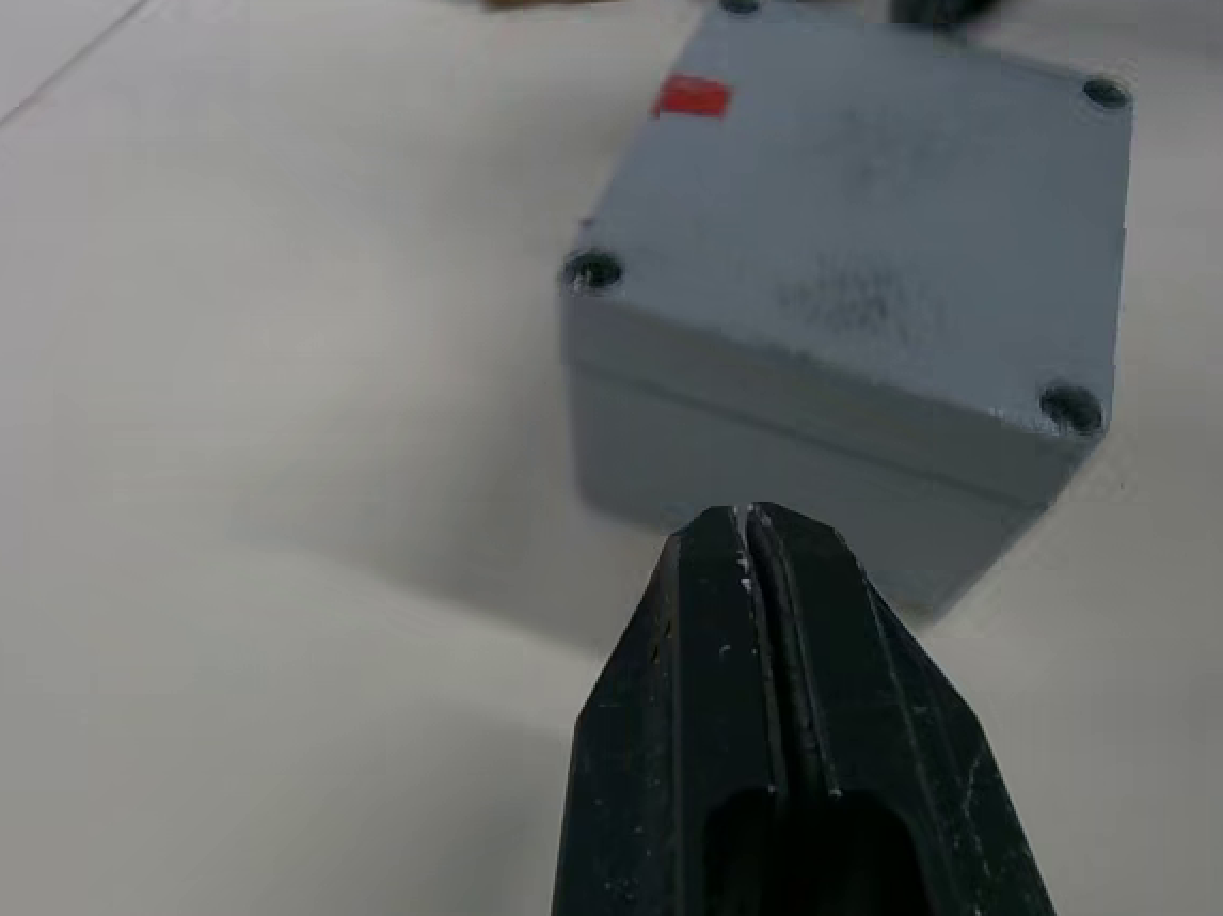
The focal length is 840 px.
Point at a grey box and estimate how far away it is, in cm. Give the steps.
Position in the image: (842, 276)
Endpoints: (582, 232), (1112, 371)
Size in the image = √((1112 − 582)² + (371 − 232)²) = 548 px
Physical size ≈ 7.2 cm
Depth = focal length × physical size / size in the image = 840 × 7.2 / 548 = 11.0 cm
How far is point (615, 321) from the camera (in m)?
0.109
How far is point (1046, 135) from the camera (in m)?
0.133
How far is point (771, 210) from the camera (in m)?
0.117
